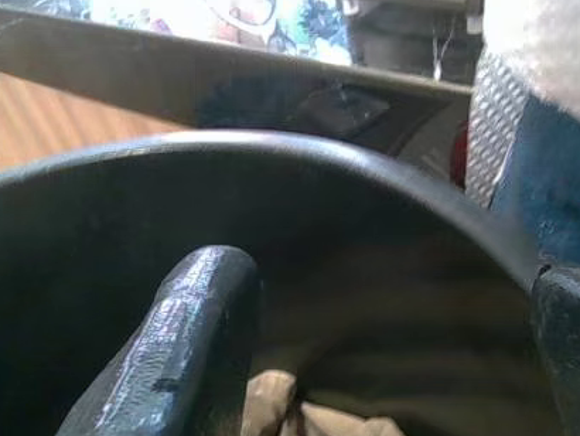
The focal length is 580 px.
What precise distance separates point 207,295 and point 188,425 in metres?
0.020

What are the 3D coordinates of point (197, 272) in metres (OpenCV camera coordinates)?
(-0.013, 0.008, 0.085)

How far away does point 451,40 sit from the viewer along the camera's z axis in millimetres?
375

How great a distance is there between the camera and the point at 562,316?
0.278 feet

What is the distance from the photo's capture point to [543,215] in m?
0.250

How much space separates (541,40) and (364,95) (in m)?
0.218

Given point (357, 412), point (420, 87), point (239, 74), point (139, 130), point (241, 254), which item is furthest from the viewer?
point (139, 130)

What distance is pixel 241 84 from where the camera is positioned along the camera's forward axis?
18.89 inches

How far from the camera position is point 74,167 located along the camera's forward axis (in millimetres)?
212

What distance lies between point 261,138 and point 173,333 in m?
0.131

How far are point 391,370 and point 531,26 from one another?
0.142 meters

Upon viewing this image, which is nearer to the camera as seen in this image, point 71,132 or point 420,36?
point 420,36

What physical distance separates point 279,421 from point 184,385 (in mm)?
220

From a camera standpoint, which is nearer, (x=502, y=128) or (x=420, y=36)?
(x=502, y=128)

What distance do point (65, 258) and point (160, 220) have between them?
0.146ft

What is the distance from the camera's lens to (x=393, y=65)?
1.233 ft

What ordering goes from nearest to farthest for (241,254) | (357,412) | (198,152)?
(241,254), (198,152), (357,412)

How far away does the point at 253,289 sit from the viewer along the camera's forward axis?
97 mm

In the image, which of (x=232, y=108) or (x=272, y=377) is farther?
(x=232, y=108)

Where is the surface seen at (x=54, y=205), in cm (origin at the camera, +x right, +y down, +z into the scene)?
(-8.6, -0.4, 22.2)

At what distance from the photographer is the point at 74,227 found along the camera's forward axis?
0.230 m

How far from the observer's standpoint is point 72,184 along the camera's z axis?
0.217 metres

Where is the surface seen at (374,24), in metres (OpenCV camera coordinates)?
(0.062, -0.141, 0.418)
